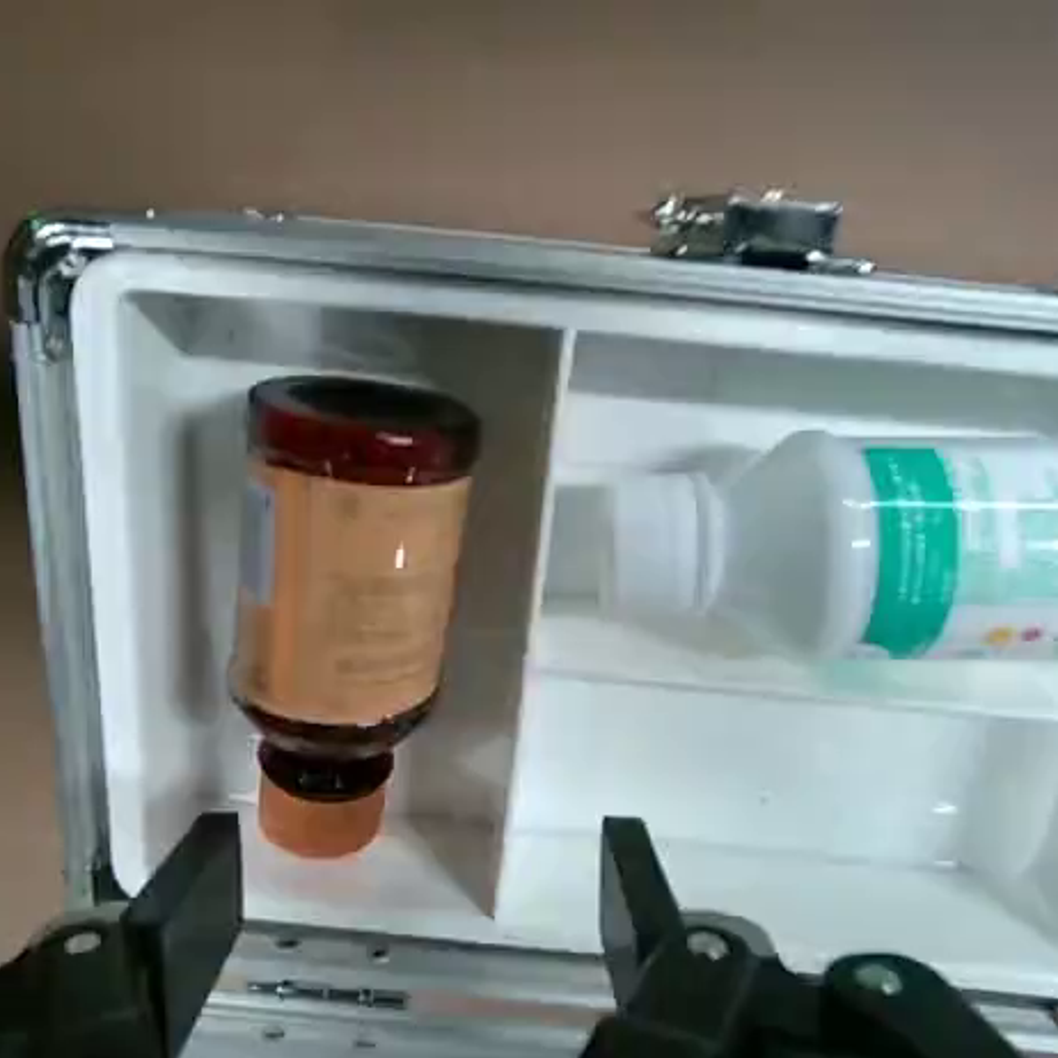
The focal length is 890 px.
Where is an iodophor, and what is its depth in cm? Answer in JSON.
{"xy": [351, 601], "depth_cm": 16.1}
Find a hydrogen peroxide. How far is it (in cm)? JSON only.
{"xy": [926, 550], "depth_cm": 15.3}
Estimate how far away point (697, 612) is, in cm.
16.7
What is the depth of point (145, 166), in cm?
24.9
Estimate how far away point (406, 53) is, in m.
0.237
